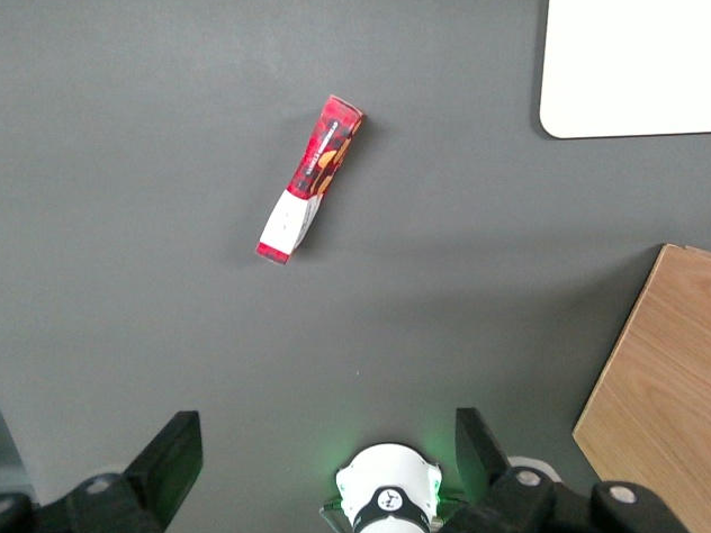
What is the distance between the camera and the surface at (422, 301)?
Somewhere near 26.7 in.
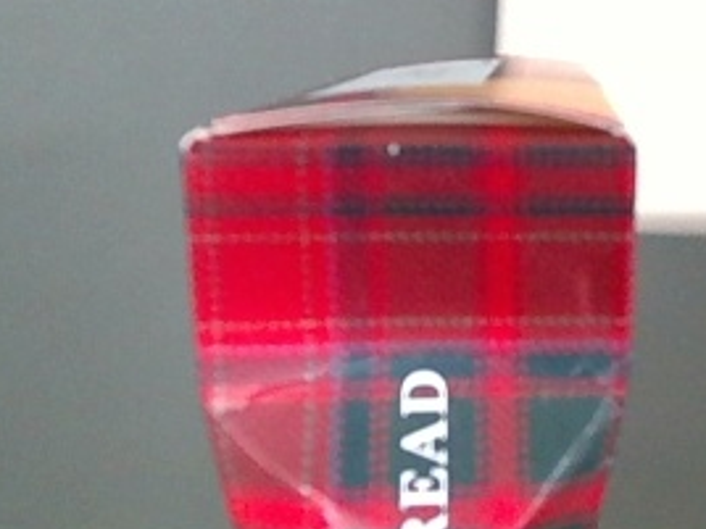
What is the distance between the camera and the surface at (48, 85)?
Somewhere near 18.6 in.
